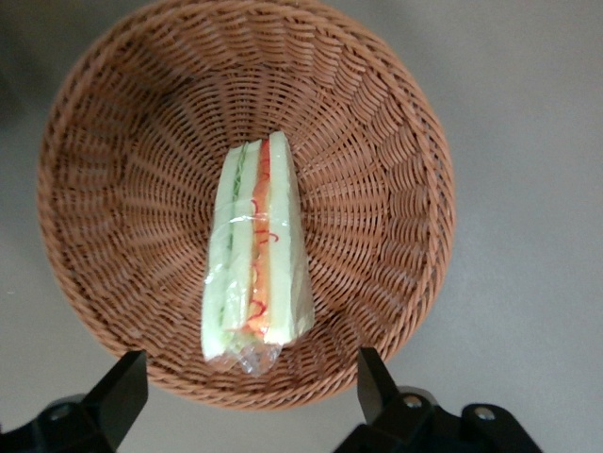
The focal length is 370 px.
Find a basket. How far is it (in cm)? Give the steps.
Position in the image: (377, 170)
Edges: (37, 204), (454, 204)
Size in pixels = 454 − 37 = 417 px
True size ≈ 28.9 cm
Distance = focal length × true size ÷ size in pixels = 370 × 28.9 ÷ 417 = 25.6 cm
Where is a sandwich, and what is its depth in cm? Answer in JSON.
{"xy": [256, 260], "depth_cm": 20.1}
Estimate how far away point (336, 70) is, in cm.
24.7
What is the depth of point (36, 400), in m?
0.358
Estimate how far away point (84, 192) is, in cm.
27.6
